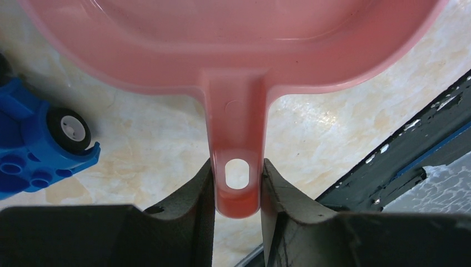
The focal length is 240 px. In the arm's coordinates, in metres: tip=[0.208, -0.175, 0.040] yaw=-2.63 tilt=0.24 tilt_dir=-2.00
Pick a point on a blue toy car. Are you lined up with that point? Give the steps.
Blue toy car: at (44, 130)
Where the gripper would land: (239, 164)
Gap right in the picture ≈ -0.092 m
Gap up in the picture ≈ 0.040 m
Picture right, in the arm's axes = (cos(yaw), sin(yaw)) = (cos(-2.63), sin(-2.63)) = (-0.872, -0.490)
Picture up, in the arm's axes = (-sin(yaw), cos(yaw)) = (0.490, -0.872)
Move = gap right · picture right + gap up · picture up = -0.092 · (-0.872, -0.490) + 0.040 · (0.490, -0.872) = (0.100, 0.010) m
Goal = tip + move = (0.208, -0.175) + (0.100, 0.010) = (0.308, -0.165) m
Distance to move = √(0.100² + 0.010²) = 0.100 m
Lined up (within 0.02 m)? 0.100 ≥ 0.02, so no
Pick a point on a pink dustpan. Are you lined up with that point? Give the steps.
Pink dustpan: at (234, 53)
Where the gripper would land: (239, 164)
Gap right in the picture ≈ 0.000 m
Gap up in the picture ≈ 0.065 m
Picture right, in the arm's axes = (cos(yaw), sin(yaw)) = (cos(-2.63), sin(-2.63)) = (-0.872, -0.490)
Picture up, in the arm's axes = (-sin(yaw), cos(yaw)) = (0.490, -0.872)
Move = gap right · picture right + gap up · picture up = 0.000 · (-0.872, -0.490) + 0.065 · (0.490, -0.872) = (0.032, -0.057) m
Goal = tip + move = (0.208, -0.175) + (0.032, -0.057) = (0.240, -0.232) m
Distance to move = √(0.032² + (-0.057)²) = 0.065 m
Lined up (within 0.02 m)? 0.065 ≥ 0.02, so no
